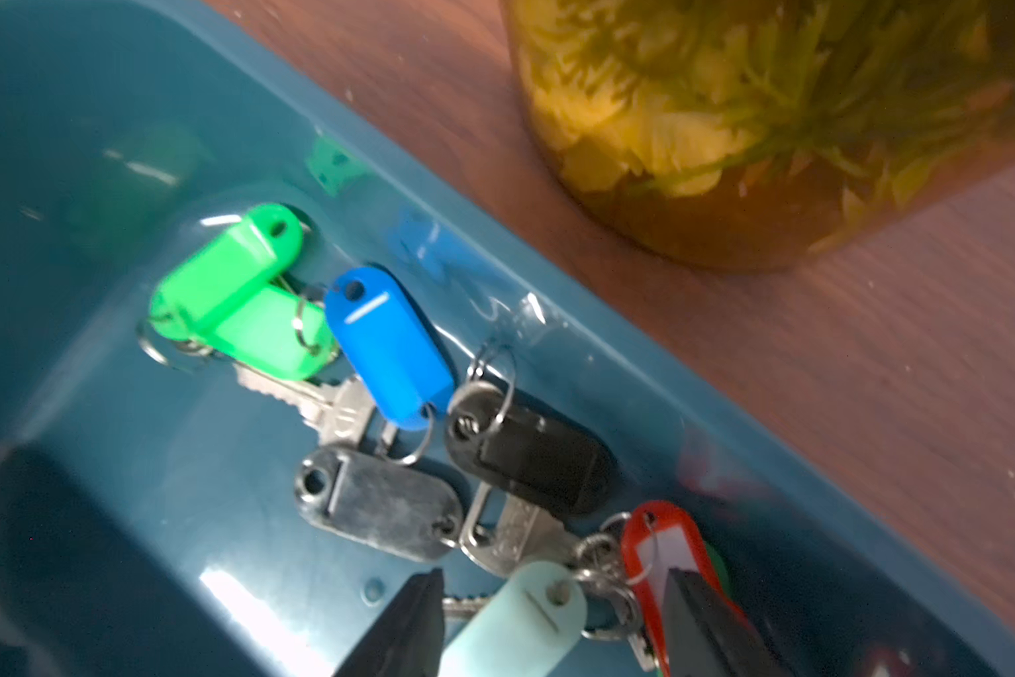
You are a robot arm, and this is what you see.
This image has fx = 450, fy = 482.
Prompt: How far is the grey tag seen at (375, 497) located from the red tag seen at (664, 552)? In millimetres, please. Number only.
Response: 78

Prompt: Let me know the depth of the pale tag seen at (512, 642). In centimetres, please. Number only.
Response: 11.6

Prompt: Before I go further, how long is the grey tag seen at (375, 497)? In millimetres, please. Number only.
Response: 48

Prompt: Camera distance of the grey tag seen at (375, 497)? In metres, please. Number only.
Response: 0.123

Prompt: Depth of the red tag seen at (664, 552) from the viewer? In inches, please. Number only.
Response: 4.5

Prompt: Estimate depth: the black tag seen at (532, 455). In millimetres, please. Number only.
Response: 124

